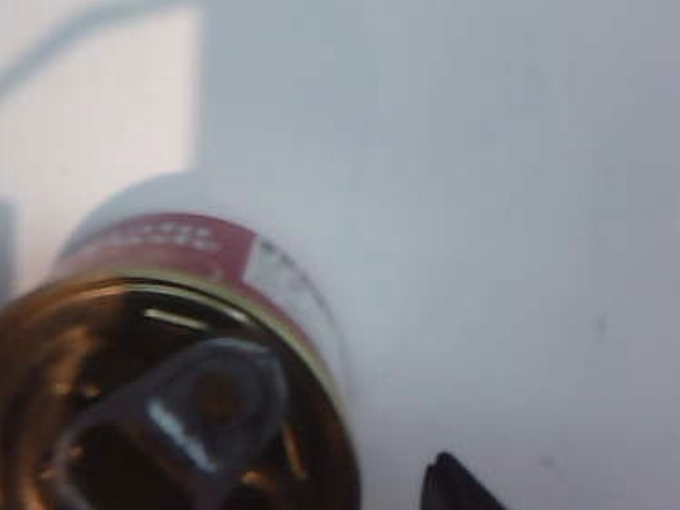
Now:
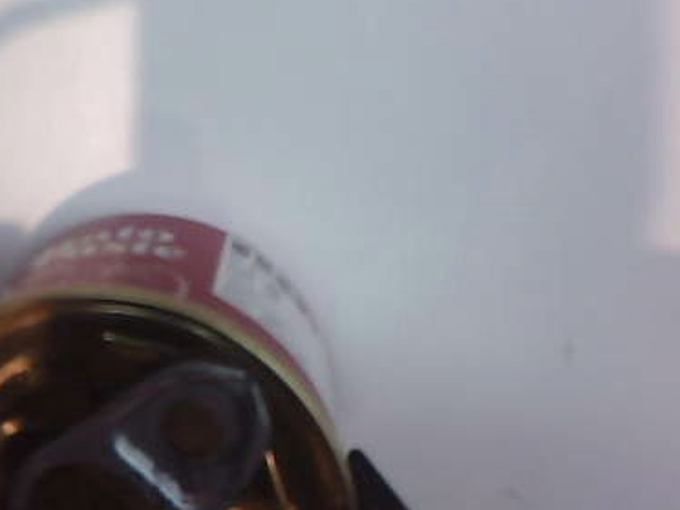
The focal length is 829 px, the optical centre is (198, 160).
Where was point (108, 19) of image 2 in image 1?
[170, 26]
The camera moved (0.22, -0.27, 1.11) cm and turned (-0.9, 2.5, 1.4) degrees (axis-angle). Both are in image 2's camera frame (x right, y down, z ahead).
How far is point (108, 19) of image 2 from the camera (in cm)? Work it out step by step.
Match in image 1: (170, 26)
Lens distortion: small
Without the rotation = (170, 26) rotated by (0.9, -2.5, -1.4) degrees = (130, 13)
Disparity in x = 130 - 108 = 22 px
Pixels from centre = 130 - 198 = -68 px
Depth = (focal length · move right - pixels from centre · move ahead) / disparity = (829 · 0.22 - (-68) · 1.11) / 22 = (182.38 - (-75.48)) / 22 = 257.86 / 22 = 11.7 cm
